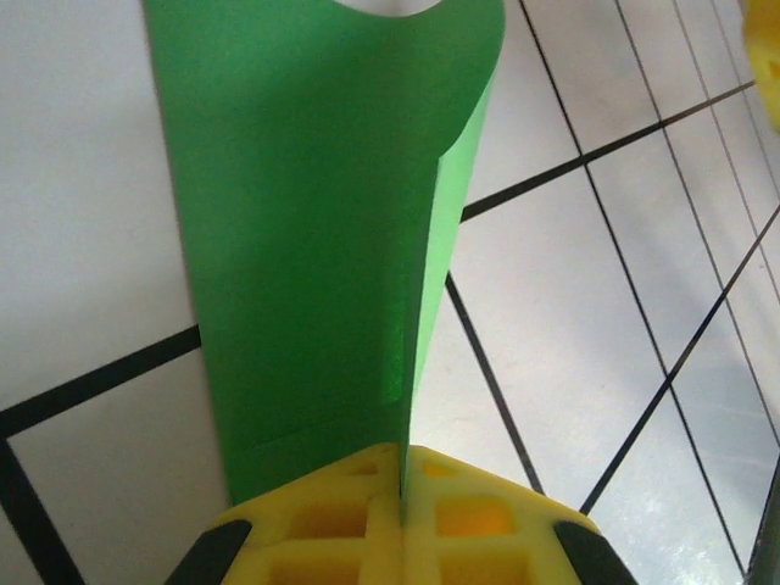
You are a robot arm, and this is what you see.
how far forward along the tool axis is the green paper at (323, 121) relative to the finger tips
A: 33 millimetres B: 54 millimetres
B
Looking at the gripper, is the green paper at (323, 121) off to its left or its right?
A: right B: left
B
